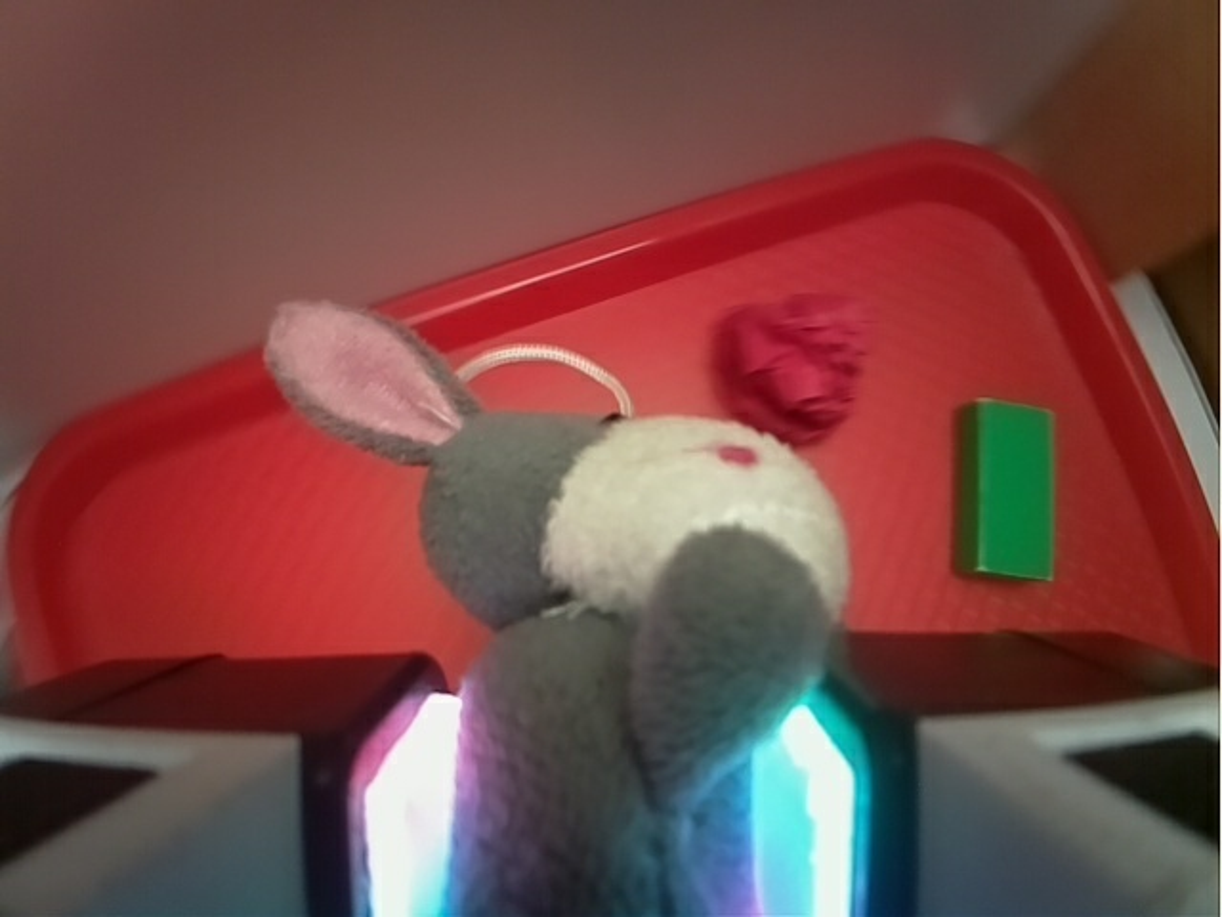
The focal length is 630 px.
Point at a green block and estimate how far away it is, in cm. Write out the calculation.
Position in the image: (1007, 478)
Edges: (1003, 575), (1008, 403)
Size in pixels = sqrt((1008 - 1003)^2 + (575 - 403)^2) = 172 px
Physical size ≈ 6.2 cm
Distance from the camera = focal length * physical size / size in pixels = 630 * 6.2 / 172 = 22.7 cm
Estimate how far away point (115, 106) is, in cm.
12.5
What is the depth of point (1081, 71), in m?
0.206
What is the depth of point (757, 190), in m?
0.233
